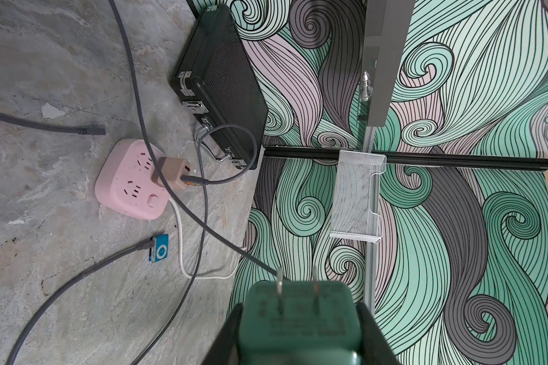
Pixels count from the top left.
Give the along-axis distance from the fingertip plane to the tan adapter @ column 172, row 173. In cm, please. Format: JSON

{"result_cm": 24.7}

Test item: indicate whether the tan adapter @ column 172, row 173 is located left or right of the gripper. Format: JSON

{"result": "left"}

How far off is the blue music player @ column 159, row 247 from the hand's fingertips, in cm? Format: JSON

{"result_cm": 38.5}

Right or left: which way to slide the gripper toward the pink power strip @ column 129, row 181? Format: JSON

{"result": "left"}

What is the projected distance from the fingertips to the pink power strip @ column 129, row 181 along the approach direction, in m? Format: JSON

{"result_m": 0.217}

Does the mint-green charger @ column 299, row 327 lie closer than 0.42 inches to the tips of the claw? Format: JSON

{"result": false}

